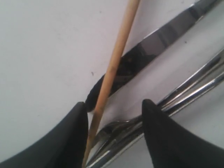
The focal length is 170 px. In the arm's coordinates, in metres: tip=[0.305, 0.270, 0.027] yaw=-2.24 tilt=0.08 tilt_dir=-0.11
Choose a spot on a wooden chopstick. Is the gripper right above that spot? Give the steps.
Wooden chopstick: pixel (115, 59)
Spot straight below the gripper: (111, 111)
Offset right in the picture ≈ 0.001 m
Offset up in the picture ≈ 0.043 m
Picture right, in the arm's axes = (cos(yaw), sin(yaw)) = (cos(-2.24), sin(-2.24)) = (-0.620, -0.784)
Picture up, in the arm's axes = (-sin(yaw), cos(yaw)) = (0.784, -0.620)
Move = offset right × picture right + offset up × picture up = 0.001 × (-0.620, -0.784) + 0.043 × (0.784, -0.620) = (0.033, -0.027) m
New position = tip + move = (0.305, 0.270) + (0.033, -0.027) = (0.338, 0.243) m
Distance to move = √(0.033² + (-0.027)²) = 0.043 m
Lined up (within 0.02 m)? 0.043 ≥ 0.02, so no
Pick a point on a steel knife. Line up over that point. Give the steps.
Steel knife: pixel (150, 49)
Spot straight below the gripper: (111, 111)
Offset right in the picture ≈ 0.026 m
Offset up in the picture ≈ 0.050 m
Picture right, in the arm's axes = (cos(yaw), sin(yaw)) = (cos(-2.24), sin(-2.24)) = (-0.620, -0.784)
Picture up, in the arm's axes = (-sin(yaw), cos(yaw)) = (0.784, -0.620)
Move = offset right × picture right + offset up × picture up = 0.026 × (-0.620, -0.784) + 0.050 × (0.784, -0.620) = (0.023, -0.051) m
New position = tip + move = (0.305, 0.270) + (0.023, -0.051) = (0.328, 0.219) m
Distance to move = √(0.023² + (-0.051)²) = 0.056 m
Lined up to begin with (within 0.02 m)? 0.056 ≥ 0.02, so no
